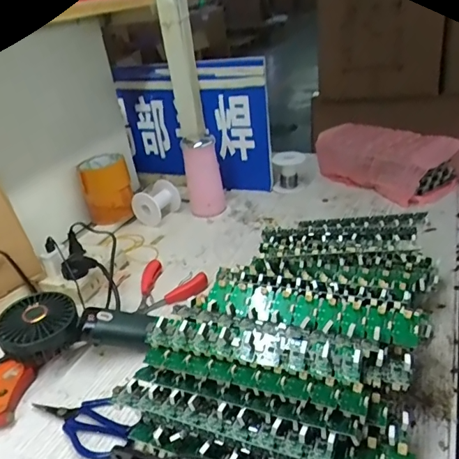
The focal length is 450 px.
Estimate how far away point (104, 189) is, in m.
0.781
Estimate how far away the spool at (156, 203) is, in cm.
82.4
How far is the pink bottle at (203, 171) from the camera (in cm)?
81.2
